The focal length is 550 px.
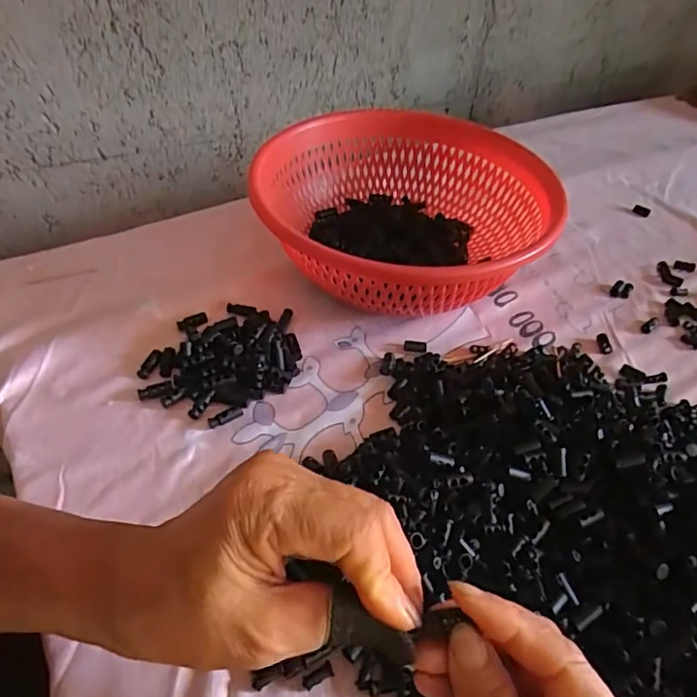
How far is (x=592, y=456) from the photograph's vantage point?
351 mm

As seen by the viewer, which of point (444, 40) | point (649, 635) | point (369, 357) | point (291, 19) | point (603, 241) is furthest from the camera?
point (444, 40)

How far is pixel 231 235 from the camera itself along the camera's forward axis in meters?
0.53

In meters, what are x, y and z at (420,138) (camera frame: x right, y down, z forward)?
(0.073, -0.211, 0.550)

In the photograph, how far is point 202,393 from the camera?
1.308ft

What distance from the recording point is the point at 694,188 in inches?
26.22

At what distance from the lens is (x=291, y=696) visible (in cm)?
28.0

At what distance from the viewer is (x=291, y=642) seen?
0.20m

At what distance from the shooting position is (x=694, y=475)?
13.68 inches

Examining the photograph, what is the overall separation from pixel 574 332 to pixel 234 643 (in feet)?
1.27

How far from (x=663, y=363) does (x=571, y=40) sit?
757 millimetres

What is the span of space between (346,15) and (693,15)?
72.9 centimetres

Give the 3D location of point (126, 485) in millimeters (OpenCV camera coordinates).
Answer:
(-144, 89, 356)

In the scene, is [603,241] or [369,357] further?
[603,241]

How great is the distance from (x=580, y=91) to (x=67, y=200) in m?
0.93

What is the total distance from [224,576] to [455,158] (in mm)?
473

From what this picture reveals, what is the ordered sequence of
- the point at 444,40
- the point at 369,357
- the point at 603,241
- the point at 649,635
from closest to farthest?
the point at 649,635 < the point at 369,357 < the point at 603,241 < the point at 444,40

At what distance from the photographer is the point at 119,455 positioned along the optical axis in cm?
36.8

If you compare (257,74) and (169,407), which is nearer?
(169,407)

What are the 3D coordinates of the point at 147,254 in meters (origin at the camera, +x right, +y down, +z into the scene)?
(-0.192, -0.089, 0.522)

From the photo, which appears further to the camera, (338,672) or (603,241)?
(603,241)

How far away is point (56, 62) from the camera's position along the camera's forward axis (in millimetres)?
633

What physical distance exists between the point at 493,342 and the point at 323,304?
0.492ft
